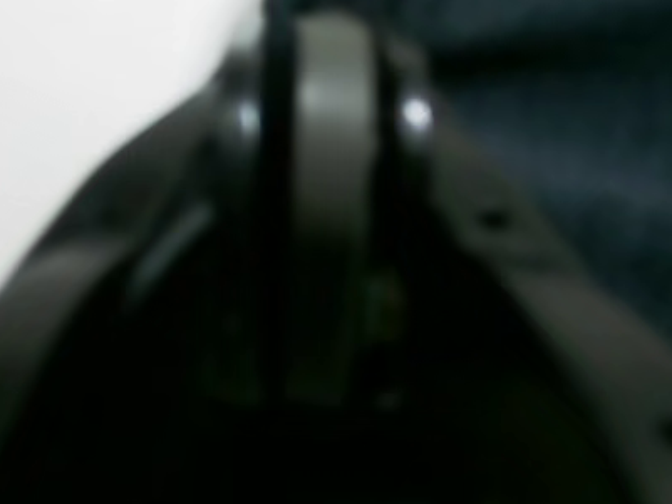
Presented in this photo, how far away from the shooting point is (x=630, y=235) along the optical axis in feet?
0.465

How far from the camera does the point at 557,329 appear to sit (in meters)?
0.075

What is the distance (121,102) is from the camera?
149 mm

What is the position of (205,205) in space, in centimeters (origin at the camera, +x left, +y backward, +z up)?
(1.4, -9.3, 0.5)

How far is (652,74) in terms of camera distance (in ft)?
0.476

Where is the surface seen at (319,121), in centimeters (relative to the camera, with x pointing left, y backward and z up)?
(0.2, -10.3, 1.5)

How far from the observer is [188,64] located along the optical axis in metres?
0.150

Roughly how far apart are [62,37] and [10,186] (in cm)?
2.6

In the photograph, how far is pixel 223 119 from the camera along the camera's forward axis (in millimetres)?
101

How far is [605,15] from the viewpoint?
0.465 ft

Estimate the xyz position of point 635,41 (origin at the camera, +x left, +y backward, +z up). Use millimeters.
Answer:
(-47, -143, 34)

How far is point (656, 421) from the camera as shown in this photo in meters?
0.066

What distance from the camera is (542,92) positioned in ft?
0.469

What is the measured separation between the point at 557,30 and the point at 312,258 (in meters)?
0.062
